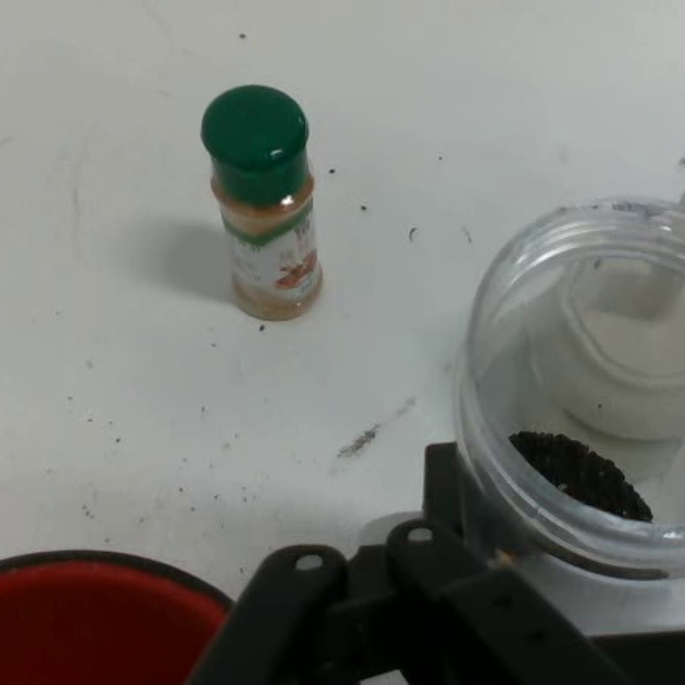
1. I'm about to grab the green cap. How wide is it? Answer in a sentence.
To fit around the green cap, the fingers should spread 1.3 inches.
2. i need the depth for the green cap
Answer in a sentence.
From where the picture was taken, the green cap is about 12.7 inches away.
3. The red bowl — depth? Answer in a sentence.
Looking through the camera, the red bowl is about 11.6 inches away.
